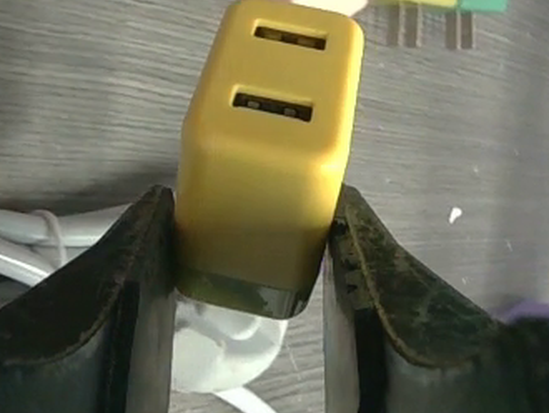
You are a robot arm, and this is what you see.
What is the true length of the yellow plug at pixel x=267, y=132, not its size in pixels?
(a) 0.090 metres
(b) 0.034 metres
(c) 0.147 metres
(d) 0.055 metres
(d)
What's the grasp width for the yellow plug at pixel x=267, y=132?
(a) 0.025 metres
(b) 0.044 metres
(a)
